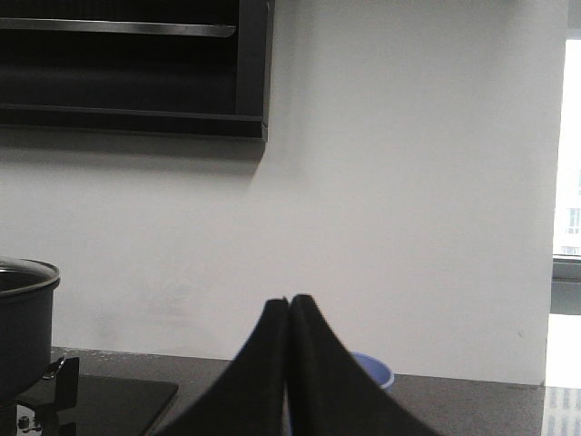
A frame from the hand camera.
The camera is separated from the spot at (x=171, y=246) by 628 millimeters.
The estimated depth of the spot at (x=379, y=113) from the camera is 599 millimeters.
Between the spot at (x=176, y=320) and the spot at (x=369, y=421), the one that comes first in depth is the spot at (x=369, y=421).
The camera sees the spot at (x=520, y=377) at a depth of 597 millimeters.
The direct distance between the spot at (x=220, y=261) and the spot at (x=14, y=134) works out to 343 millimeters.
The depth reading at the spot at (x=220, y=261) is 625 millimeters.
